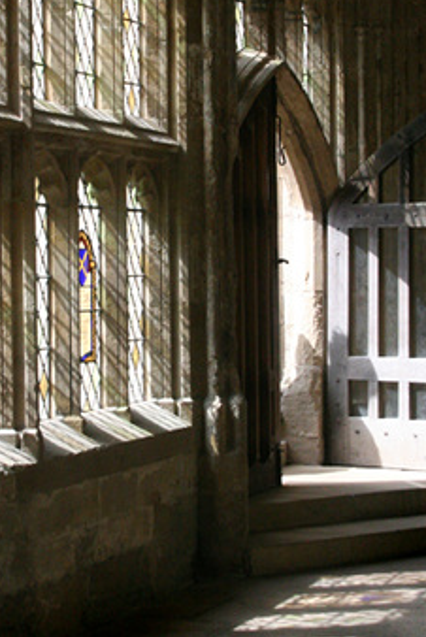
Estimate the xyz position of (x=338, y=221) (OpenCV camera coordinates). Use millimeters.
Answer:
(1056, -819, 11350)

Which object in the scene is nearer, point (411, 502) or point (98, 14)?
point (98, 14)

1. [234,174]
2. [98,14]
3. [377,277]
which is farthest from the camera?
[377,277]

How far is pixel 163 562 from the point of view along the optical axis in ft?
26.1

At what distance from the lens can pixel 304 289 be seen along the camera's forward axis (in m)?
11.4

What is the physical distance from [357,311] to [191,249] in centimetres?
333

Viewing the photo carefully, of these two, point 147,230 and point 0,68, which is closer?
point 0,68

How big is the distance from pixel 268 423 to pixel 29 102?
405 cm

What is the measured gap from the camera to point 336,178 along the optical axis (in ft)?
37.7

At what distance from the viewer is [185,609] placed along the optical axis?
303 inches

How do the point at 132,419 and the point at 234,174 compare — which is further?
the point at 234,174

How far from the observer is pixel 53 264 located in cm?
709

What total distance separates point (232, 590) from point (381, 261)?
14.1 feet

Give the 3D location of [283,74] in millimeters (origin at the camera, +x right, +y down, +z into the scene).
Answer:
(553, -1905, 10430)

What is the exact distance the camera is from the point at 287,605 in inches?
306

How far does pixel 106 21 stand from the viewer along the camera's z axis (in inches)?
302

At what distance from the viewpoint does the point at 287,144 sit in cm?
1118

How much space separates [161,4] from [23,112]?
204 cm

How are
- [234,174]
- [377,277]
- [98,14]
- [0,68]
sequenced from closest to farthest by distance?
1. [0,68]
2. [98,14]
3. [234,174]
4. [377,277]

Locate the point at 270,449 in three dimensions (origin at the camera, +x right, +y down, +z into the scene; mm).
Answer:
(418, 955, 9916)

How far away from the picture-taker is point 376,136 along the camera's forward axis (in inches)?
482

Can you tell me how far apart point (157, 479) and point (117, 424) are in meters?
0.52

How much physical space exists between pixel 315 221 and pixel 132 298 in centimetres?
353
